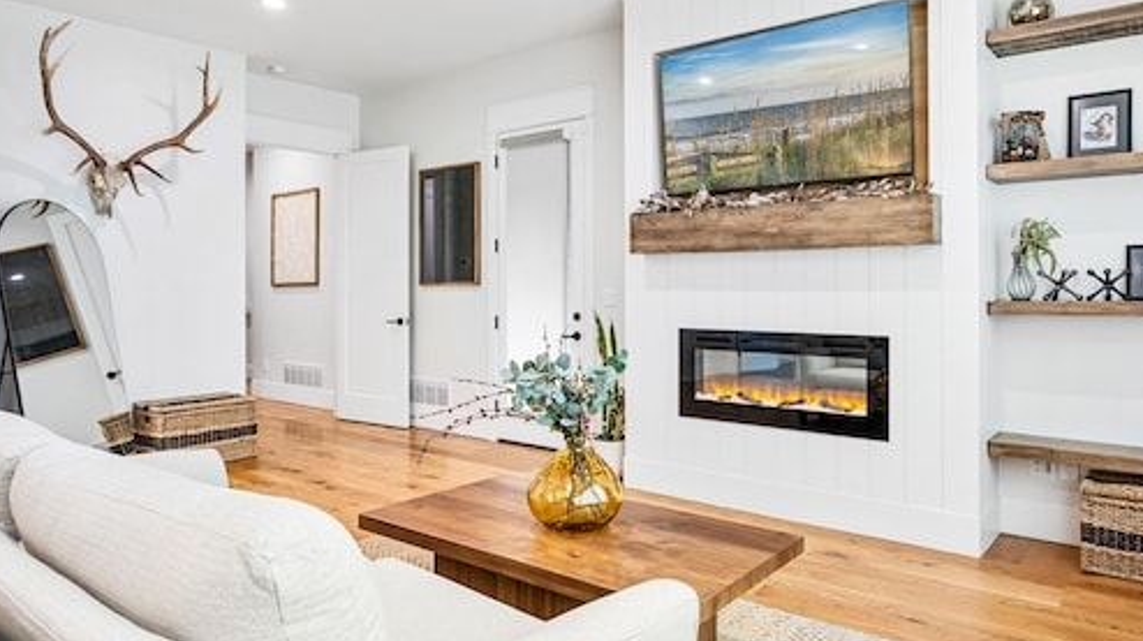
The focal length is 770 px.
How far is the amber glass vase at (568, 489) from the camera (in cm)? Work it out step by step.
Edges: (527, 488), (621, 488)
Actual span ~ 26.5 cm
Span in the image = 621 - 527 = 94 px
Depth = focal length * actual span / span in the image = 770 * 26.5 / 94 = 217.1 cm
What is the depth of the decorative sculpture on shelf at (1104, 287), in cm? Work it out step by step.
Edges: (1086, 274), (1126, 274)
Actual span ~ 16.8 cm
Span in the image = 1126 - 1086 = 40 px
Depth = focal length * actual span / span in the image = 770 * 16.8 / 40 = 323.4 cm
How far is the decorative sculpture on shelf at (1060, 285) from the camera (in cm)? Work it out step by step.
Edges: (1040, 297), (1083, 297)
Actual span ~ 18.6 cm
Span in the image = 1083 - 1040 = 43 px
Depth = focal length * actual span / span in the image = 770 * 18.6 / 43 = 333.1 cm
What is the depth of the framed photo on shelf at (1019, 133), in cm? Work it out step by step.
Edges: (995, 146), (1049, 146)
Actual span ~ 22.7 cm
Span in the image = 1049 - 995 = 54 px
Depth = focal length * actual span / span in the image = 770 * 22.7 / 54 = 323.7 cm
